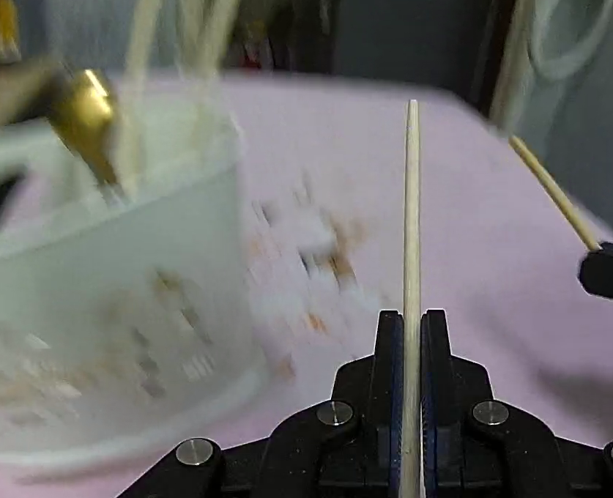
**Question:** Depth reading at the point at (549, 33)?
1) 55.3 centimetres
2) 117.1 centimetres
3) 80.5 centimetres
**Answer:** 3

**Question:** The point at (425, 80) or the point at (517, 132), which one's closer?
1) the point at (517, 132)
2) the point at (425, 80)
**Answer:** 1

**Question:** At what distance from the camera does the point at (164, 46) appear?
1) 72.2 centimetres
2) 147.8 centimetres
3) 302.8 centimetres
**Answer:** 1

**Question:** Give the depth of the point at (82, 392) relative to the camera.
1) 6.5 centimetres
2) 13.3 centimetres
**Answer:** 2

